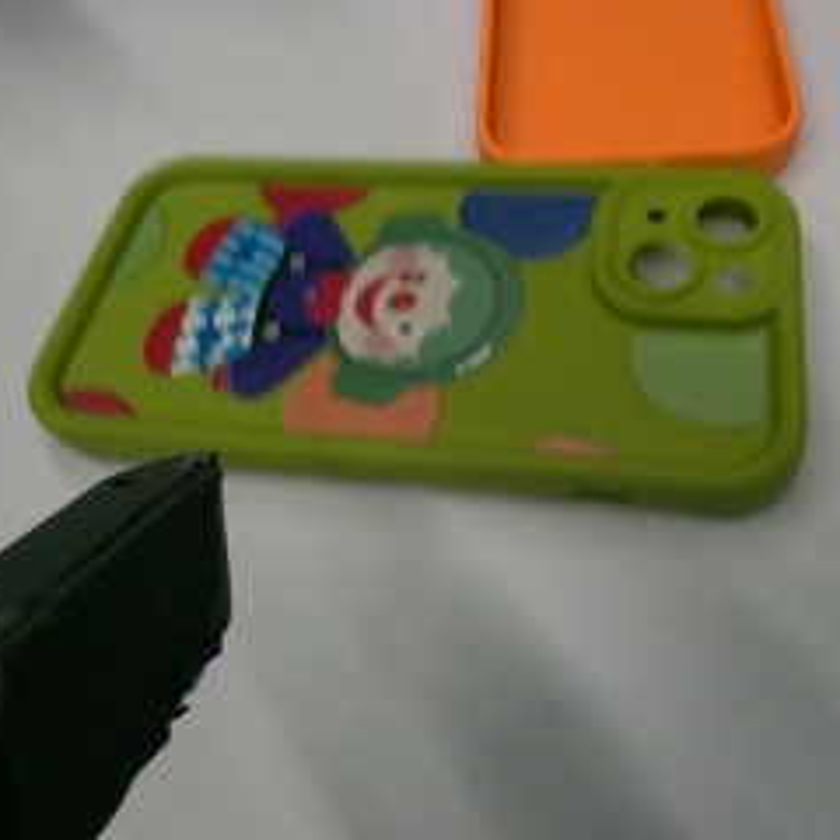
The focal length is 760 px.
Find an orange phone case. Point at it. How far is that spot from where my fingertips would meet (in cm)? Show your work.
Where the fingertips would meet: at (580, 464), depth ≈ 11.2 cm
Orange phone case: at (638, 78), depth ≈ 19.3 cm
Forward = object depth - fingertip depth = 19.3 - 11.2 = 8.1 cm
Right of the fingertips ≈ 2.1 cm
Down from the fingertips ≈ -9.3 cm
Straight-line distance = sqrt(forward^2 + right^2 + down^2) = sqrt(8.1^2 + 2.1^2 + (-9.3)^2) = 12.5 cm
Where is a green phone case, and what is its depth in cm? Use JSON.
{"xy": [449, 323], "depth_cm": 15.0}
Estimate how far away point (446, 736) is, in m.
0.124
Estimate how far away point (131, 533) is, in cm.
6.8
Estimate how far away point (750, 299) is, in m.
0.144
